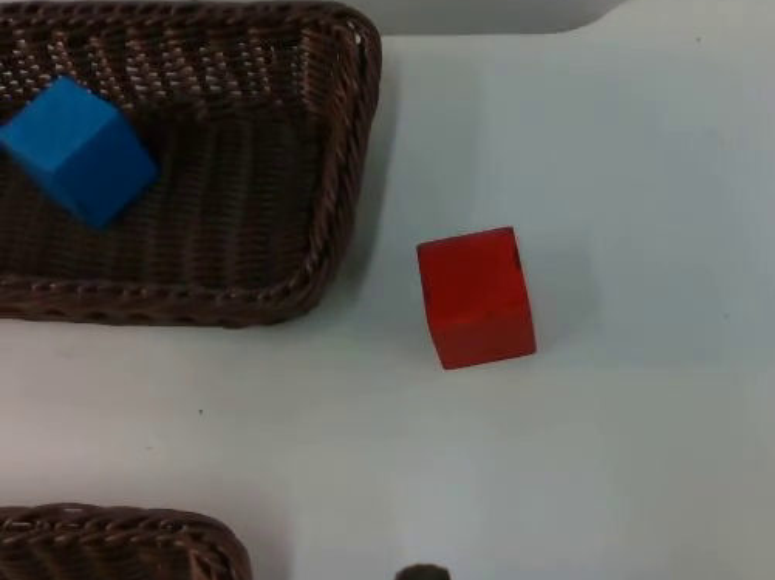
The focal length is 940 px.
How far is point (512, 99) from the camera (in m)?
0.56
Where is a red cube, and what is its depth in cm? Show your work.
Location: (475, 297)
Endpoints: (463, 235), (487, 361)
Apparent size = √((487 − 463)² + (361 − 235)²) = 128 px
True size ≈ 6.5 cm
Depth = focal length × true size / apparent size = 940 × 6.5 / 128 = 47.7 cm
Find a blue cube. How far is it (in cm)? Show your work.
Location: (73, 143)
Endpoints: (42, 186), (121, 114)
Apparent size = √((121 − 42)² + (186 − 114)²) = 107 px
True size ≈ 5.7 cm
Depth = focal length × true size / apparent size = 940 × 5.7 / 107 = 50.1 cm
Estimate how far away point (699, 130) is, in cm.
53.6
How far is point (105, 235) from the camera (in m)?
0.53
